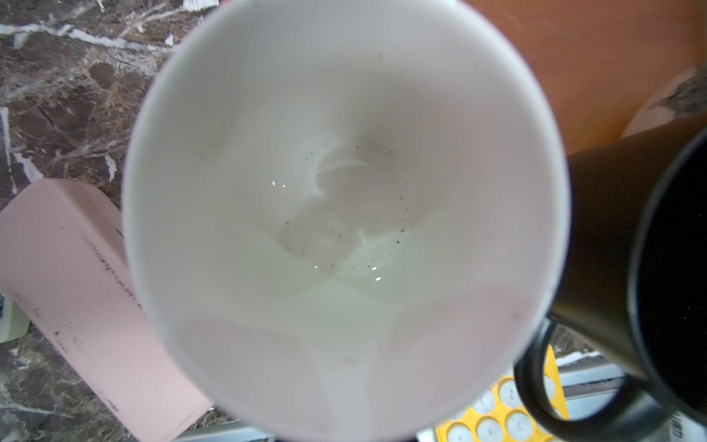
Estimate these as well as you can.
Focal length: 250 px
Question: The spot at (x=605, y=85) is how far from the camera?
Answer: The camera sees the spot at (x=605, y=85) at a depth of 6.2 inches.

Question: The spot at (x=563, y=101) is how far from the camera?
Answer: The camera sees the spot at (x=563, y=101) at a depth of 6.2 inches.

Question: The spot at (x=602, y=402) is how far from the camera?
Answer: The camera sees the spot at (x=602, y=402) at a depth of 6.8 inches.

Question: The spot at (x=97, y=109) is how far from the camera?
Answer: The camera sees the spot at (x=97, y=109) at a depth of 6.7 inches.

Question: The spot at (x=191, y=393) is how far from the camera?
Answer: The camera sees the spot at (x=191, y=393) at a depth of 5.9 inches.

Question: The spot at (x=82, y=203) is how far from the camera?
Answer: The camera sees the spot at (x=82, y=203) at a depth of 5.8 inches.

